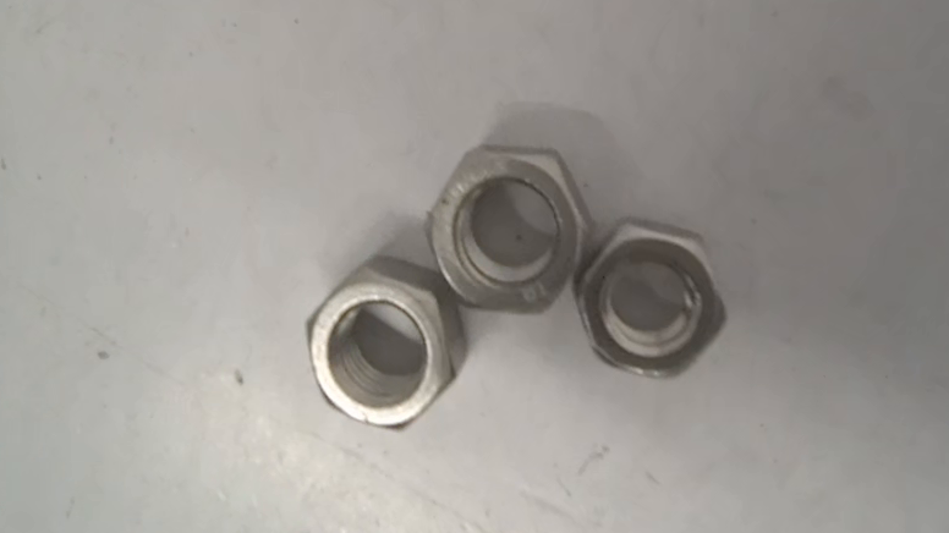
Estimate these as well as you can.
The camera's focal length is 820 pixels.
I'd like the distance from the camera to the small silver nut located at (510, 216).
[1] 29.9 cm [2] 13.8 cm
[2]
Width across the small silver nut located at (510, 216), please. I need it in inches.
1.0 in.
